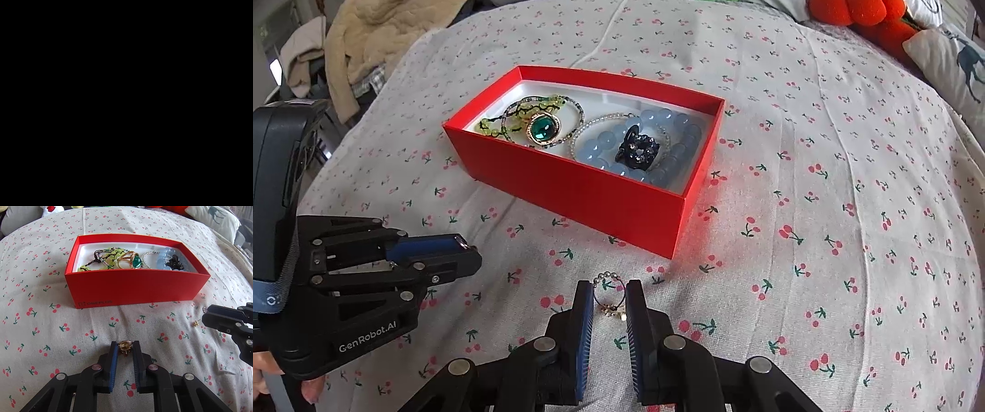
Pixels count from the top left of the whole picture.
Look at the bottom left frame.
Input: Is the point at <156, 291> farther from the camera than the point at <91, 377>, or is it the other way around?
(A) the point at <156, 291> (B) the point at <91, 377>
Output: (A)
Input: In this photo, does the point at <165, 241> lie less than 0.3m from the point the shot was taken from?
(A) No (B) Yes
Output: (B)
Input: Give me the direct distance from the gold stud earring @ <195, 324> to the point at <91, 377>.
(A) 0.146m (B) 0.080m
Output: (A)
Input: What's the z-distance of the gold stud earring @ <195, 324> from the camera?
(A) 0.231m (B) 0.144m
Output: (B)
Input: Quick one: depth of the point at <103, 245>?
(A) 0.316m (B) 0.147m
Output: (B)
Input: Report the depth value at the point at <175, 252>.
(A) 0.531m (B) 0.245m (C) 0.166m (D) 0.361m
Output: (C)
Input: The point at <216, 371> — depth?
(A) 0.152m (B) 0.104m
Output: (B)
